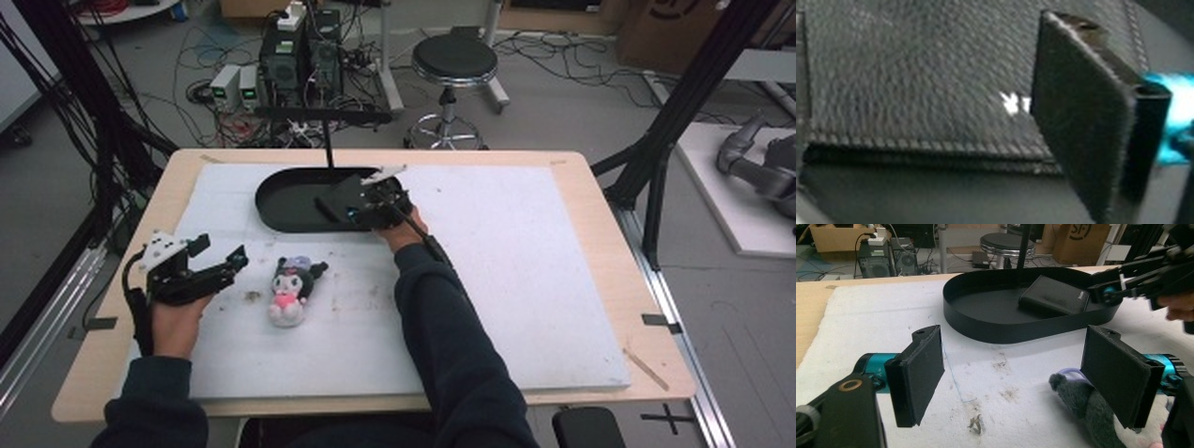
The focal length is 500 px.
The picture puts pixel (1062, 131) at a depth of 10.3 centimetres.
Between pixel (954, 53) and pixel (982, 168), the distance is 3.2 centimetres.
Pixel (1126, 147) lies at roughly 8.4 centimetres from the camera.
